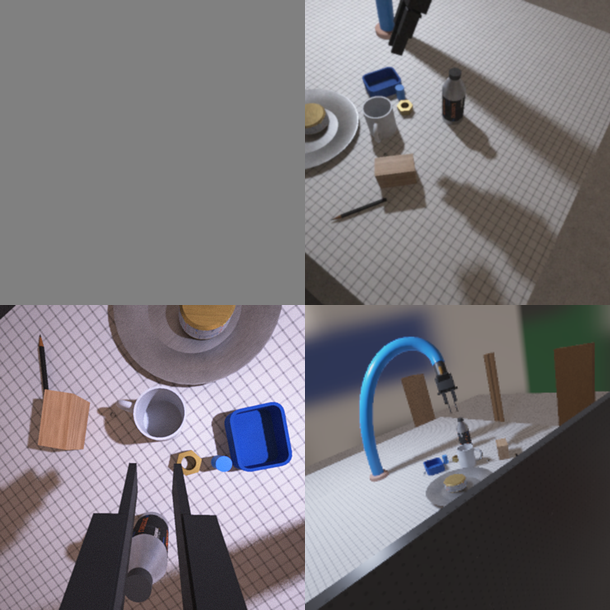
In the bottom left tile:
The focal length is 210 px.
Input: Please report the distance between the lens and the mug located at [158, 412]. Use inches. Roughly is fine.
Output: 14 inches from the camera.
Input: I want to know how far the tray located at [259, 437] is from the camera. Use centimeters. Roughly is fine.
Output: Around 35 centimeters.
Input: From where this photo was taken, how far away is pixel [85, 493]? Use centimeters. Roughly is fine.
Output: Estimated at 38 centimeters.
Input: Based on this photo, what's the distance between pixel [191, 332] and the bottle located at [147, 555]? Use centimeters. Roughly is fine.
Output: Around 34 centimeters.
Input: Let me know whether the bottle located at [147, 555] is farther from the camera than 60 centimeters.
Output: Nope
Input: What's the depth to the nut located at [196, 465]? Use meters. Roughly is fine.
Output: It's roughly 0.34 meters from the lens.
